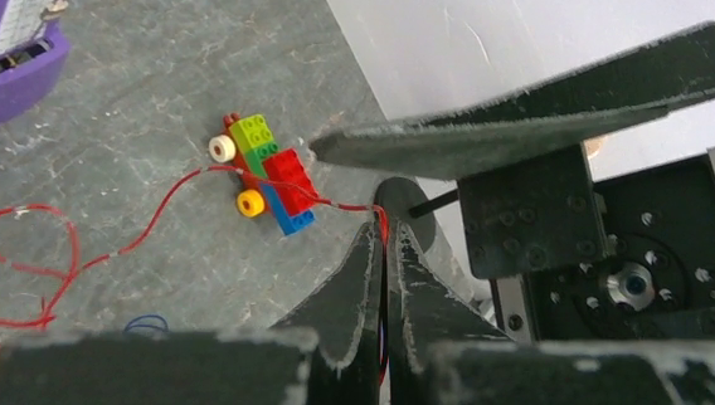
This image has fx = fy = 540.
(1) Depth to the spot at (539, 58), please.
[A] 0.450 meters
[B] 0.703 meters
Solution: B
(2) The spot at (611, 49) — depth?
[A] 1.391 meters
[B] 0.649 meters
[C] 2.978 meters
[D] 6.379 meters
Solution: B
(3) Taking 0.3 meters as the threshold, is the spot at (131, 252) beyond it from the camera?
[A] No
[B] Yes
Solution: B
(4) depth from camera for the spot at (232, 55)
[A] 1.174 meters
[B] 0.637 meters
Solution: B
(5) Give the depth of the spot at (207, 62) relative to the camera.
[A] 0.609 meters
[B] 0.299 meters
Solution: A
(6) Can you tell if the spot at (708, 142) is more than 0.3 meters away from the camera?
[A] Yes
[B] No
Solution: A
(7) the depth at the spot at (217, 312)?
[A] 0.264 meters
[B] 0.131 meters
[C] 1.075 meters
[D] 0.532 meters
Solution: D
